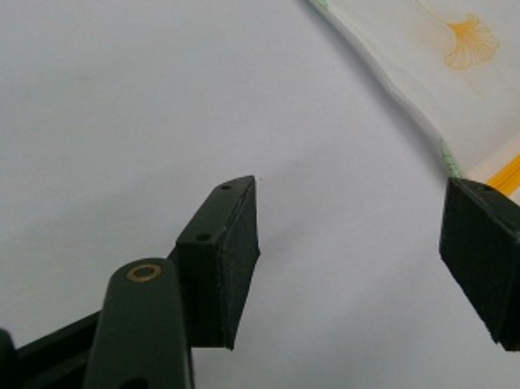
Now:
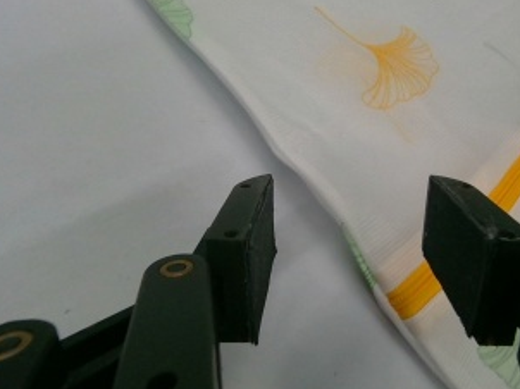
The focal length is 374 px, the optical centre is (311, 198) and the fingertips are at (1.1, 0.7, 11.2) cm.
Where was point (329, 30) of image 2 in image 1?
[419, 9]
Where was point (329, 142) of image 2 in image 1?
[425, 87]
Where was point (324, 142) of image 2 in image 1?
[422, 86]
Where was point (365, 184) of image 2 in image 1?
[451, 118]
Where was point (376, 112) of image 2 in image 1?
[455, 71]
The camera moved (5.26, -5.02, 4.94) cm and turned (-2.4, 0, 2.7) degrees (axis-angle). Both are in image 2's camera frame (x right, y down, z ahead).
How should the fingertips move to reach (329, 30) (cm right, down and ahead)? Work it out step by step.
In image 1: (419, 9)
Lens distortion: small
With the camera's turn undone = (419, 9) rotated by (2.4, 0, -2.7) degrees = (412, -16)
Parallax in x = 412 - 329 = 83 px
Pixels from centre = 412 - 311 = 101 px
Depth = (focal length × move right - pixels from centre × move ahead) / parallax = (374 × 5.26 - 101 × 4.94) / 83 = (1967.24 - 498.94) / 83 = 1468.3 / 83 = 17.7 cm
Right of the camera = (x - centre x) × depth / focal length = (329 - 311) × 17.7 / 374 = 0.9 cm
Down from the camera = (y - centre y) × depth / focal length = (30 - 198) × 17.7 / 374 = -8.0 cm
From the fingertips = (right, down, depth) - fingertips = (0.9, -8.0, 17.7) - (1.1, 0.7, 11.2) = (-0.2, -8.7, 6.5) cm
Between the fingers? no
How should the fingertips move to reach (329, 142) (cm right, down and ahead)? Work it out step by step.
In image 1: (425, 87)
Lens distortion: small
With the camera's turn undone = (425, 87) rotated by (2.4, 0, -2.7) degrees = (421, 64)
Parallax in x = 421 - 329 = 92 px
Pixels from centre = 421 - 311 = 110 px
Depth = (focal length × move right - pixels from centre × move ahead) / parallax = (374 × 5.26 - 110 × 4.94) / 92 = (1967.24 - 543.4) / 92 = 1423.84 / 92 = 15.5 cm
Right of the camera = (x - centre x) × depth / focal length = (329 - 311) × 15.5 / 374 = 0.7 cm
Down from the camera = (y - centre y) × depth / focal length = (142 - 198) × 15.5 / 374 = -2.3 cm
From the fingertips = (right, down, depth) - fingertips = (0.7, -2.3, 15.5) - (1.1, 0.7, 11.2) = (-0.4, -3.0, 4.3) cm
Between the fingers? no
